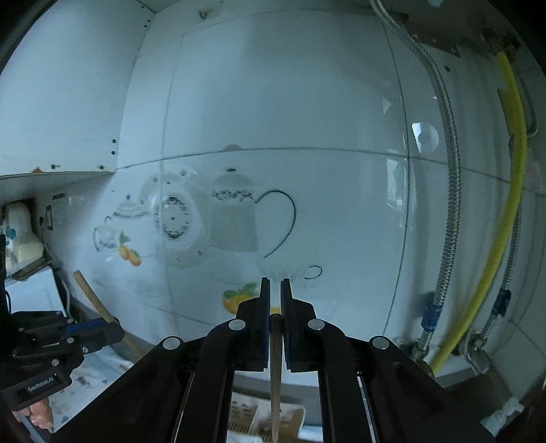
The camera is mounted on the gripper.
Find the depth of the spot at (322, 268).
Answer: The distance from the camera to the spot at (322, 268) is 0.243 m.
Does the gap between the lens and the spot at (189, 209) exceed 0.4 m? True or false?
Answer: False
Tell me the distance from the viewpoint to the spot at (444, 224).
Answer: The spot at (444, 224) has a depth from the camera of 0.198 m.
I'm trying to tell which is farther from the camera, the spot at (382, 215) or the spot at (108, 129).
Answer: Between the spot at (382, 215) and the spot at (108, 129), the greater distance from the camera belongs to the spot at (108, 129).
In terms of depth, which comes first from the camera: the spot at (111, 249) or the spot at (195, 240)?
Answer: Out of the spot at (111, 249) and the spot at (195, 240), closest to the camera is the spot at (195, 240).
